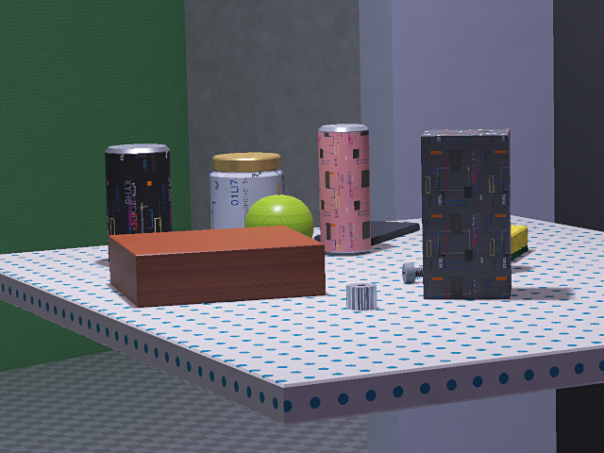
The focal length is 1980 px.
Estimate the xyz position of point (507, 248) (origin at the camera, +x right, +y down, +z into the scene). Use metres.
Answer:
(0.182, 0.020, 1.757)

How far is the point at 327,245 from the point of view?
2.058m

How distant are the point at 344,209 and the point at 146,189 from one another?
0.210 meters

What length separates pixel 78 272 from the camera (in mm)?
1988

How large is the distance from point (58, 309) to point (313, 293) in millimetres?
242

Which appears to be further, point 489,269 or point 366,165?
point 366,165

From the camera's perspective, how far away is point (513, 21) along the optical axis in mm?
3430

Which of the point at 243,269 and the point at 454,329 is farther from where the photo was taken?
the point at 243,269

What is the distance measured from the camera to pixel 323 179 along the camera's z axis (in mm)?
2053

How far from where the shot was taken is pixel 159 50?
573.8 cm

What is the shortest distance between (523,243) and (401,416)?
1.408 m

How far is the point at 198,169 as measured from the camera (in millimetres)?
5823

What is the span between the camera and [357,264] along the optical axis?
199.5 cm

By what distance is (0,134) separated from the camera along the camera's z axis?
536.3 cm

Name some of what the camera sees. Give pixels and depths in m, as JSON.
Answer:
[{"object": "box", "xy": [216, 265], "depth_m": 1.777}]

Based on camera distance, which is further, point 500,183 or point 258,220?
point 258,220

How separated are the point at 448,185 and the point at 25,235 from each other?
3.796m

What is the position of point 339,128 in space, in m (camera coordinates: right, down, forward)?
(0.038, -0.100, 2.038)
